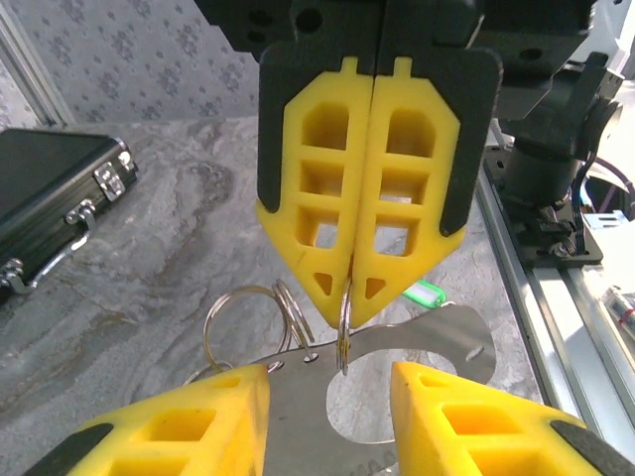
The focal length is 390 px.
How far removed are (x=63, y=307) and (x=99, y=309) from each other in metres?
0.037

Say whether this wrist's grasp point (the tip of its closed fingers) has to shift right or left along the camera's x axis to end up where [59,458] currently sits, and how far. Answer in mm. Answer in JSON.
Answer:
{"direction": "left", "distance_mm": 40}

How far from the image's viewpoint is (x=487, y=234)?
1.273 feet

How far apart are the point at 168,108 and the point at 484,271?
640 mm

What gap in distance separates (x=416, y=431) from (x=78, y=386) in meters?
0.325

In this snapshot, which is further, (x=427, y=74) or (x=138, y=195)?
(x=138, y=195)

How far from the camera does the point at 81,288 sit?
0.383 metres

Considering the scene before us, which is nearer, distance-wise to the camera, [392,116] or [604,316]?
[392,116]

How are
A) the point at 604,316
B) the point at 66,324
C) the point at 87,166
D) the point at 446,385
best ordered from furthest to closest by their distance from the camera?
1. the point at 87,166
2. the point at 66,324
3. the point at 604,316
4. the point at 446,385

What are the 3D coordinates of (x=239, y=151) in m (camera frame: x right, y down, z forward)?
(-0.117, -0.124, 0.550)

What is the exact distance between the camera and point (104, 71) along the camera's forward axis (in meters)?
0.692

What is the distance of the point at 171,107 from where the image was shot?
0.727 meters

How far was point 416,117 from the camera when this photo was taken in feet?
0.282

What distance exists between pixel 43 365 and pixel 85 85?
0.588 meters

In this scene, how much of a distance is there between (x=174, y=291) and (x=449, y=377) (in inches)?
13.14

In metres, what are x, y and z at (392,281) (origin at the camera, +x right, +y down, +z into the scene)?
(0.017, 0.010, 0.095)

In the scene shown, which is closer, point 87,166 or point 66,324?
point 66,324

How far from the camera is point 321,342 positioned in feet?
1.034

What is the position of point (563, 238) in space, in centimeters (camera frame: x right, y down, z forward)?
(22.5, 0.0, 36.0)

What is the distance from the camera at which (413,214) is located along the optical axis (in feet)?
0.296

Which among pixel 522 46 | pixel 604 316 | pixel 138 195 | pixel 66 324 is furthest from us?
pixel 138 195

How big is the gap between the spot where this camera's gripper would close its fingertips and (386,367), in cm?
21.6

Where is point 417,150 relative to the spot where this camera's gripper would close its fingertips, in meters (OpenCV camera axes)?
(0.022, -0.057, 0.003)

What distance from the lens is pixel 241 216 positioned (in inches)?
17.39

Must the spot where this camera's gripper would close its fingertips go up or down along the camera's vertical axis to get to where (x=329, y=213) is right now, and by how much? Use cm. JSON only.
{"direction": "up", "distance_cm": 4.1}

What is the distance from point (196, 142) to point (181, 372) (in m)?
0.380

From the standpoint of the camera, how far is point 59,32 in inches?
25.60
